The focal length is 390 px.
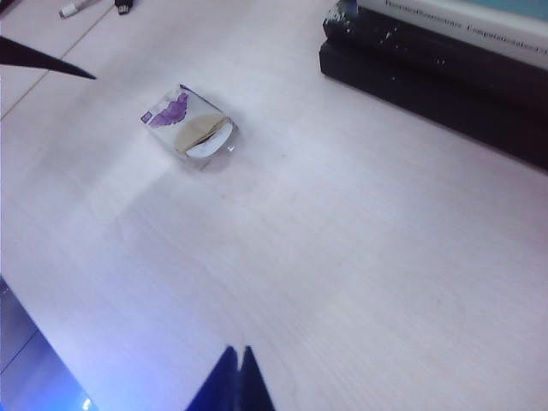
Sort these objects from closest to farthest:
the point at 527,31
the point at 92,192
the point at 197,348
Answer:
the point at 527,31 → the point at 197,348 → the point at 92,192

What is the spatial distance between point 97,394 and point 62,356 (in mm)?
46

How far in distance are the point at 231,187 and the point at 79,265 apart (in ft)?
0.493

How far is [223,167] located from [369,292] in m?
0.163

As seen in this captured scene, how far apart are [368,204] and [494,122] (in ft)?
0.324

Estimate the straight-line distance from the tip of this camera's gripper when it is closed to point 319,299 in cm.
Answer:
18.0

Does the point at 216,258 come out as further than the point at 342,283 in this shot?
Yes

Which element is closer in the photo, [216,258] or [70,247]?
[216,258]

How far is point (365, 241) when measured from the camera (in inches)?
10.91

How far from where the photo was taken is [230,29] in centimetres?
41.6

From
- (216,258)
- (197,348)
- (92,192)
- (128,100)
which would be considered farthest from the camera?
(128,100)

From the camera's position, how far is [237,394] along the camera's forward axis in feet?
0.273

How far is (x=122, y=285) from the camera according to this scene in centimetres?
32.0

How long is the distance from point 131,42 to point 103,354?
34.4 centimetres

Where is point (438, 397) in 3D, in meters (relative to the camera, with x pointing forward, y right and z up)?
(0.226, 0.092, -0.112)

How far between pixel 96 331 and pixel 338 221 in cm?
20.9

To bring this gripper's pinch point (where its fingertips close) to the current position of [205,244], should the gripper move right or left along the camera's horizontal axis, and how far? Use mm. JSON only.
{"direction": "left", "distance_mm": 51}

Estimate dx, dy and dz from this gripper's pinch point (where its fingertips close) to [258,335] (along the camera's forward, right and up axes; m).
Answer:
(0.175, -0.005, -0.054)

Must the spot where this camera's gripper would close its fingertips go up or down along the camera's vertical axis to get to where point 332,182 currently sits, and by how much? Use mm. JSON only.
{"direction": "up", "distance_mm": 54}

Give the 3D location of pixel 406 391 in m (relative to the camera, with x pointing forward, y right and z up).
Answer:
(0.232, 0.075, -0.111)

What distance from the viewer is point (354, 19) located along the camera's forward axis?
0.303m

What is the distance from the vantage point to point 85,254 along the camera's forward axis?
344mm

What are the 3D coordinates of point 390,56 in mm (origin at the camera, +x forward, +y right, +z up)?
(293, 83, 110)

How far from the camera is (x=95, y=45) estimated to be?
1.557ft

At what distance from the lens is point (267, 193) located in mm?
317

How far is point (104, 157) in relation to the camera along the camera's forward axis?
1.274 feet

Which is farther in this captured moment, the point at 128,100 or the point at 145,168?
the point at 128,100
